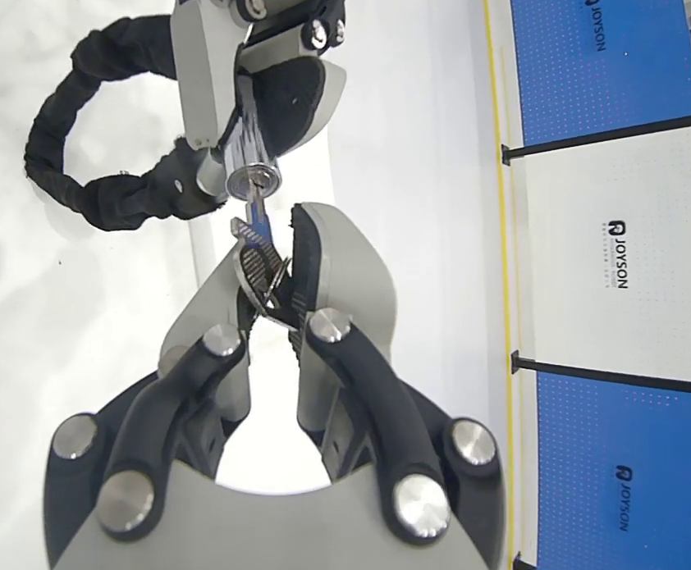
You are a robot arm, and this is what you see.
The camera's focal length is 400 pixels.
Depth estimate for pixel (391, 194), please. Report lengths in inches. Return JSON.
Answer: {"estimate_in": 70.2}
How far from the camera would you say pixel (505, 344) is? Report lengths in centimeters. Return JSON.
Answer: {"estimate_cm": 292.9}
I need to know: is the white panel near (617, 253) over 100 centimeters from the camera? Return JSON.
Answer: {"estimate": true}
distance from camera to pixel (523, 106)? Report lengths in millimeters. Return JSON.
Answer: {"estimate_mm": 2918}
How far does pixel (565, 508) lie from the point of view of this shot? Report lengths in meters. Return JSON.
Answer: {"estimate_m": 3.109}
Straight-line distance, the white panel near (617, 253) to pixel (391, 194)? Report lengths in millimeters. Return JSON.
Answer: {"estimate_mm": 1931}
